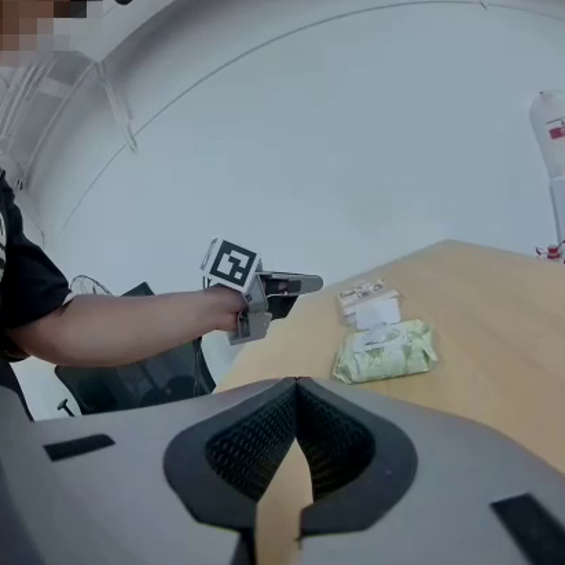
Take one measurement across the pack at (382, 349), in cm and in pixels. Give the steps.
True span ≈ 9.6 cm
Endpoints: (378, 326), (387, 378)
Apparent span = sqrt((387 - 378)^2 + (378 - 326)^2) = 53 px
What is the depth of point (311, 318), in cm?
77.3
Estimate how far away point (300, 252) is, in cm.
105.7
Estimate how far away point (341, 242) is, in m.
1.021
